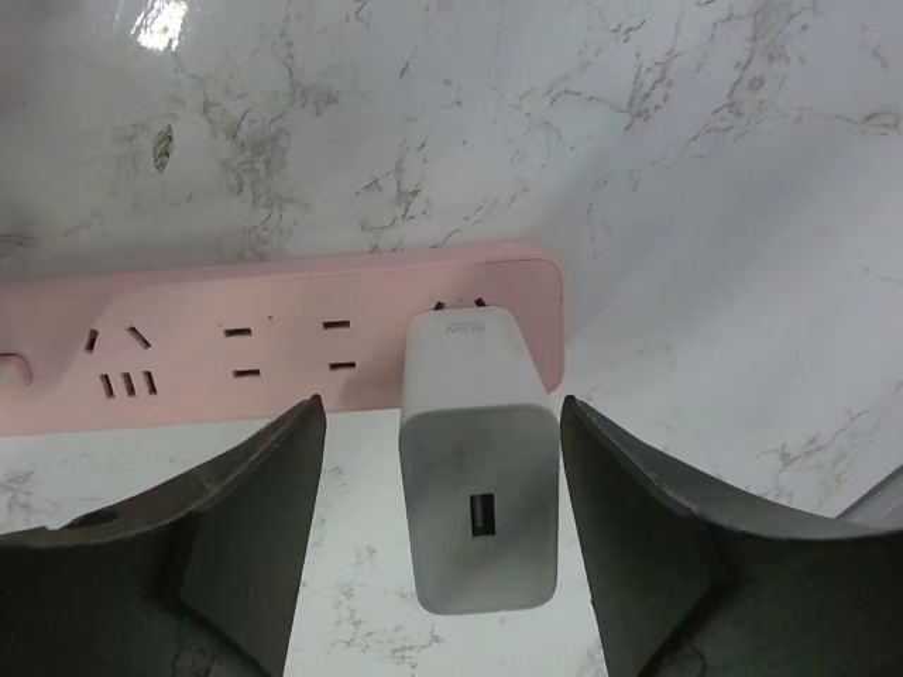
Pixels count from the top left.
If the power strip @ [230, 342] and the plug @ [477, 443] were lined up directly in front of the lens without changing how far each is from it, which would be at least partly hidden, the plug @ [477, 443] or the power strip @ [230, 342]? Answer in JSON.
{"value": "the power strip"}
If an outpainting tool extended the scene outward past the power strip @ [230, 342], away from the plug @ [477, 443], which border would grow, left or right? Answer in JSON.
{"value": "left"}
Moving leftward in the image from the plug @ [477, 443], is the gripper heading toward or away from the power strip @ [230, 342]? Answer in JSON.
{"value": "toward"}
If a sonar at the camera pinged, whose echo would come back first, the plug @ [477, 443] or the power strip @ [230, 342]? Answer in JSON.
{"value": "the plug"}
